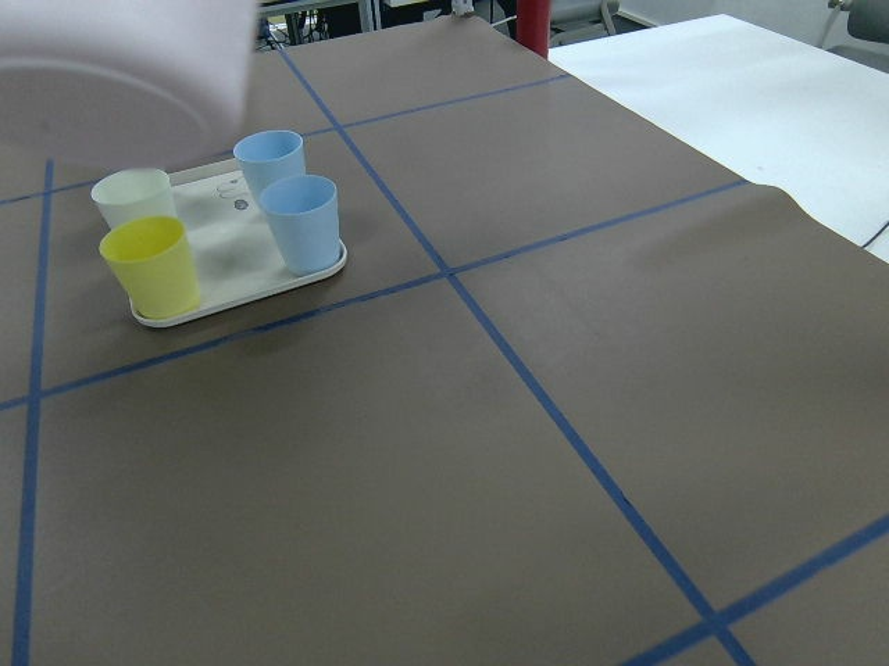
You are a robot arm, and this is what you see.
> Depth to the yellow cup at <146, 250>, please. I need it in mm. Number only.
624
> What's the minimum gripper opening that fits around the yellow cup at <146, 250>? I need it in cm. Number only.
6.5
